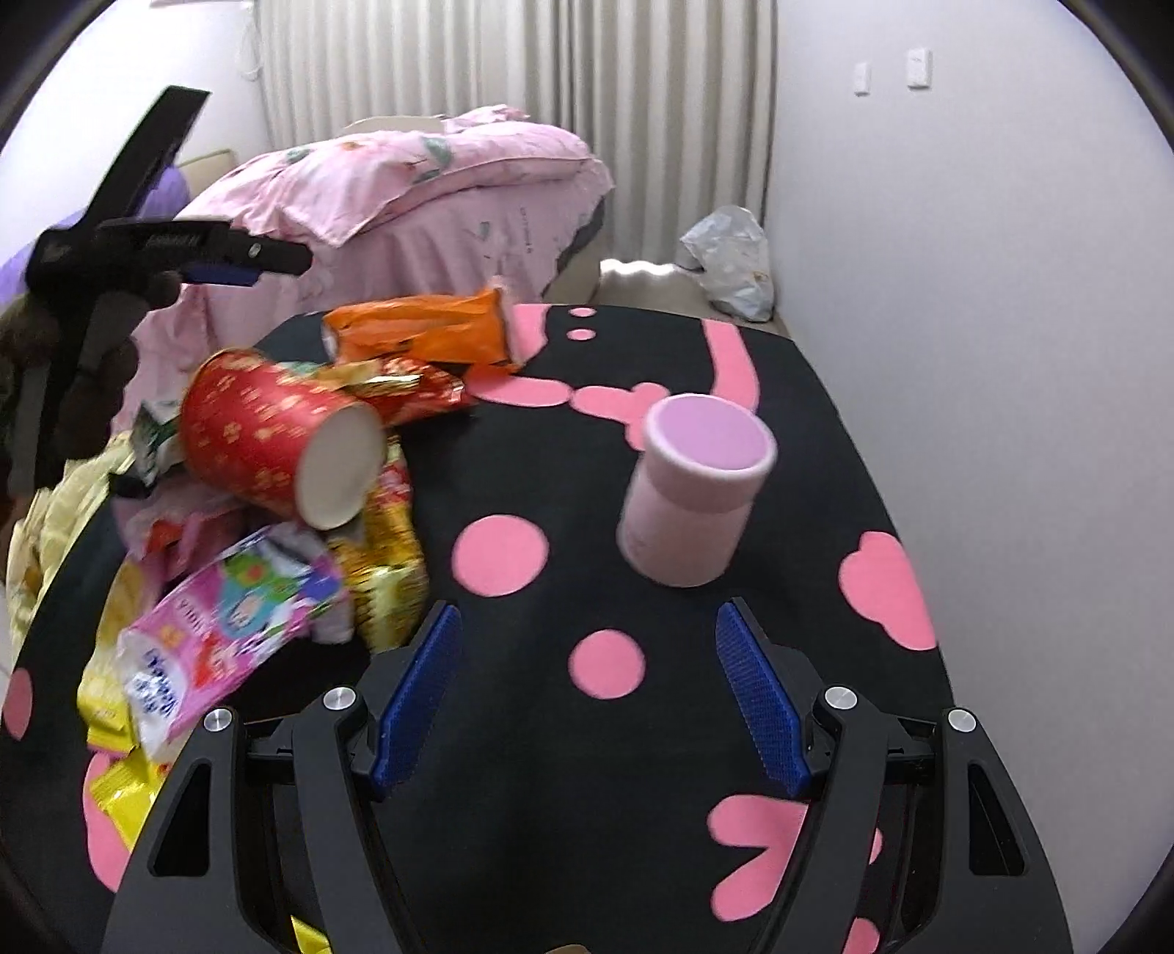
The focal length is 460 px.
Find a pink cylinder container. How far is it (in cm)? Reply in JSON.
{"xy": [694, 492], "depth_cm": 15.3}
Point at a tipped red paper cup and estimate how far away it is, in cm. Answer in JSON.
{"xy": [279, 433], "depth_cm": 13.3}
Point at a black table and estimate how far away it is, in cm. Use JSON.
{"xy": [529, 764], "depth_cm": 13.3}
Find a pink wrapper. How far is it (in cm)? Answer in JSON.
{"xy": [221, 631], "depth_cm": 12.4}
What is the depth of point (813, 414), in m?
0.290
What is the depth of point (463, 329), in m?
0.273
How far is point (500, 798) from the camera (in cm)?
12.3
